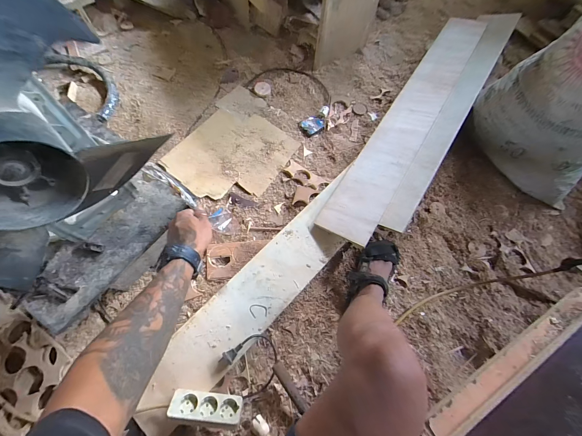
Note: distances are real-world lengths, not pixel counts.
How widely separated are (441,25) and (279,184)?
1.346 m

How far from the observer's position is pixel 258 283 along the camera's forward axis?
0.737 metres

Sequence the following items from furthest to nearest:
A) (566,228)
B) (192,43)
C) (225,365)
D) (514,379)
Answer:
(192,43) → (566,228) → (225,365) → (514,379)

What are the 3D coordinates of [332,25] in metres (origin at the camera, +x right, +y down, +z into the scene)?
(0.166, -0.761, 1.045)

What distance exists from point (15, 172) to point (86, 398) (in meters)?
0.221

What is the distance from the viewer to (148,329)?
310 millimetres

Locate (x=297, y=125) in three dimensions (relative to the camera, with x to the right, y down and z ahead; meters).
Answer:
(0.026, -0.361, 1.032)

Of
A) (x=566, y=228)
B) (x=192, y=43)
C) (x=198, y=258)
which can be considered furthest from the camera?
(x=192, y=43)

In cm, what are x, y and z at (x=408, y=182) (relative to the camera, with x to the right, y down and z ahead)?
(36.3, -10.9, 81.8)

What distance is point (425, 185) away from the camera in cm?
79.8

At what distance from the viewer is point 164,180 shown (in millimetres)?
470

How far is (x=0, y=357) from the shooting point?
654 mm

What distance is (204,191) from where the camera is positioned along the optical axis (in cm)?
88.9

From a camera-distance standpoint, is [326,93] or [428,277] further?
[326,93]

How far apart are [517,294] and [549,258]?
18.5 centimetres

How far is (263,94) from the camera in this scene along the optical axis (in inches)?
42.70

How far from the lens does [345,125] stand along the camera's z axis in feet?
3.433

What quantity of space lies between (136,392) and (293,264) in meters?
0.516

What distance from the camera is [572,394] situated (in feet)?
0.966

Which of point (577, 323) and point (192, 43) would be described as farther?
point (192, 43)

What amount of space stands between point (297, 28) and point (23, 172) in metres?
1.237

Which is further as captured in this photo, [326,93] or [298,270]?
[326,93]

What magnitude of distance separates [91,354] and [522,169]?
1205 mm
